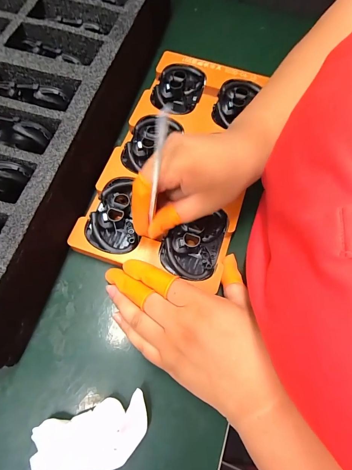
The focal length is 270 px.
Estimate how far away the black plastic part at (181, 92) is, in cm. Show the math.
Edges: (188, 65), (172, 113)
True span ≈ 6.5 cm
Span in pixels = √((188 − 172)² + (113 − 65)²) = 51 px
Distance from the camera = focal length × true span / span in pixels = 270 × 6.5 / 51 = 34.4 cm
